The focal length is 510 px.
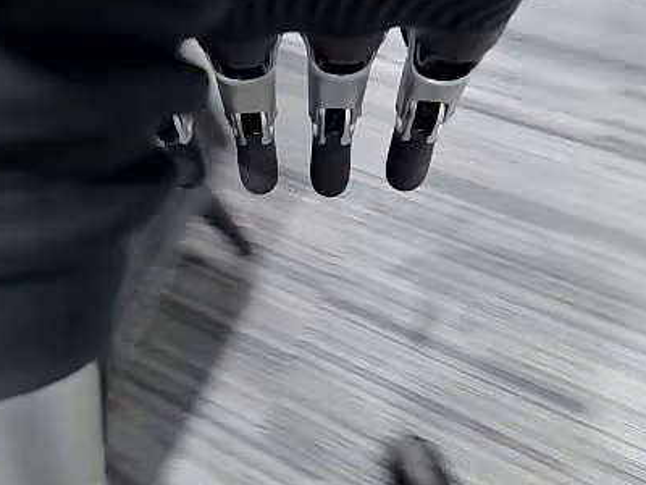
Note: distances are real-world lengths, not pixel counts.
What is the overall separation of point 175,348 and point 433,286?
339 mm

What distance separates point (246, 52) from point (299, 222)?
1.878 ft

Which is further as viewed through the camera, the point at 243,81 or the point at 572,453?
the point at 572,453

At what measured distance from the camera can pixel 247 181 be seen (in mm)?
187

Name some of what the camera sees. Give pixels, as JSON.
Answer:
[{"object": "grey plank floor", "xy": [574, 299]}]

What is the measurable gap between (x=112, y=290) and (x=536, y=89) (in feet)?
2.51

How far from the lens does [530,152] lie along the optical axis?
27.54 inches

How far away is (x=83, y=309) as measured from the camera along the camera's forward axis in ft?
0.21

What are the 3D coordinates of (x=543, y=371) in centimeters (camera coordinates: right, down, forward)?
(25.3, 14.9, 59.5)

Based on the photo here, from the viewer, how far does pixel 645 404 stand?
575 millimetres

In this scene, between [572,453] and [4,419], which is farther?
[572,453]

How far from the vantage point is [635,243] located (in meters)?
0.64

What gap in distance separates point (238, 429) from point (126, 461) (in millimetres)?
146

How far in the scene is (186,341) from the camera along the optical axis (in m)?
0.64

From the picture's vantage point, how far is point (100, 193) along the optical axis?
6.0 cm

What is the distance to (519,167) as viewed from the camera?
0.69 metres

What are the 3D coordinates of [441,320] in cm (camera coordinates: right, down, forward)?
(14.4, 9.6, 62.6)

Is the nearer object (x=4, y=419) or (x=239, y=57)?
(x=4, y=419)
